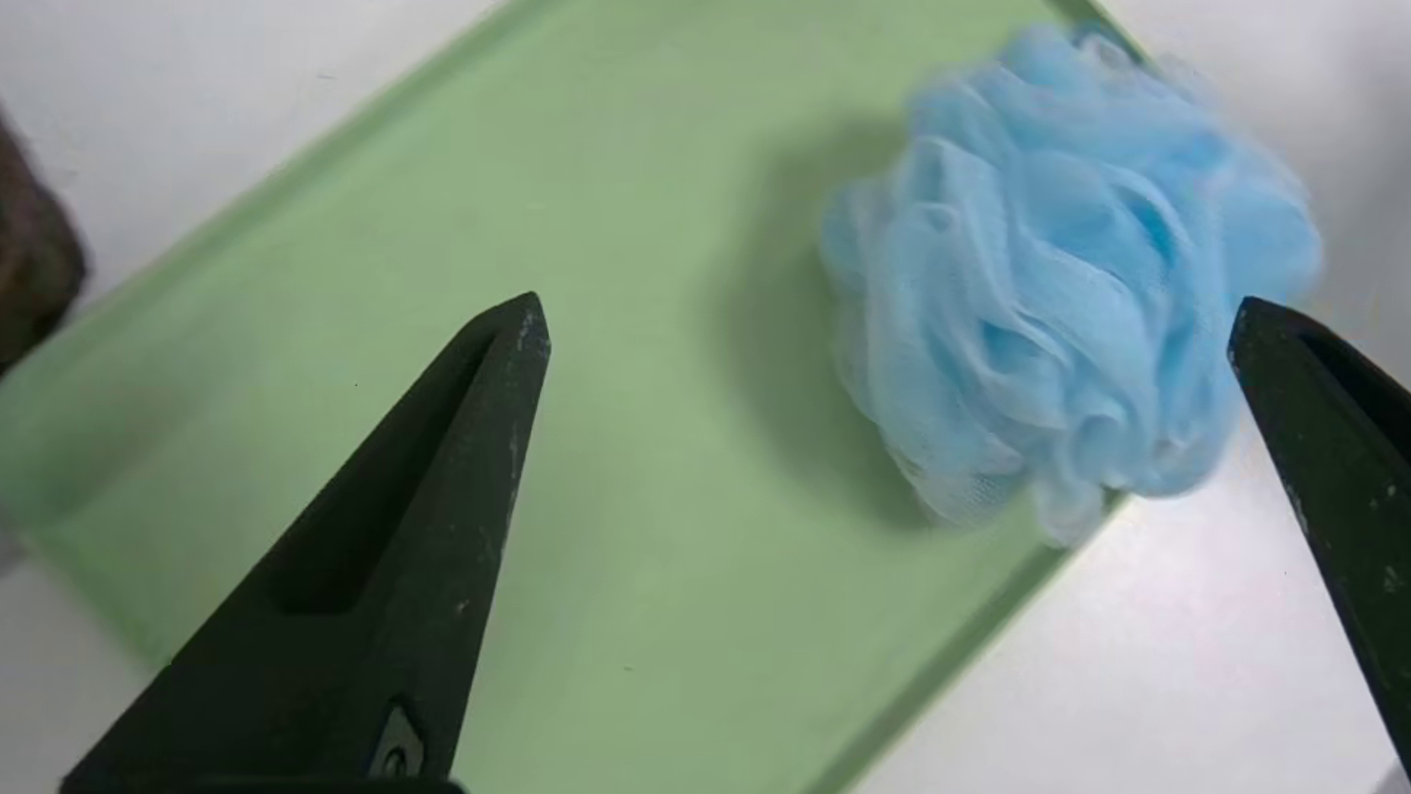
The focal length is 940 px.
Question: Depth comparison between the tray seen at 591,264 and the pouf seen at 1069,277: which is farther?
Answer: the tray

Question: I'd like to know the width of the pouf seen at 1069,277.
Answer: 11.8 centimetres

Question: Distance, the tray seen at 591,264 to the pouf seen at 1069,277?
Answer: 16.6 centimetres

